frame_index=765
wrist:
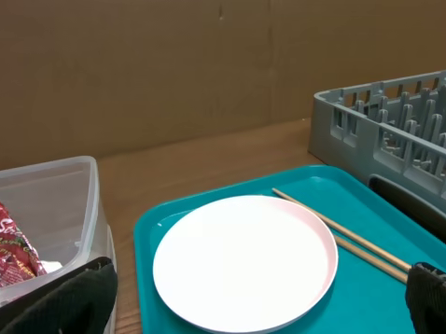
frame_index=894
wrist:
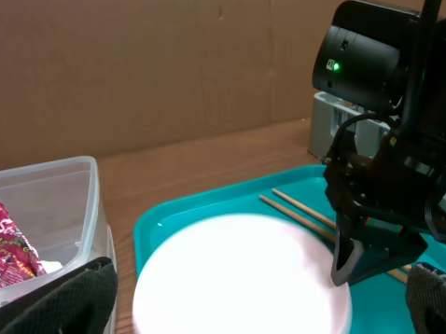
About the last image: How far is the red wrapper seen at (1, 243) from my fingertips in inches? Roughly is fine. 10
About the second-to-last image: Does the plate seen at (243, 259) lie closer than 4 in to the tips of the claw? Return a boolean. False
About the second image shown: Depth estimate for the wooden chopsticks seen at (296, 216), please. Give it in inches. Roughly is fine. 15
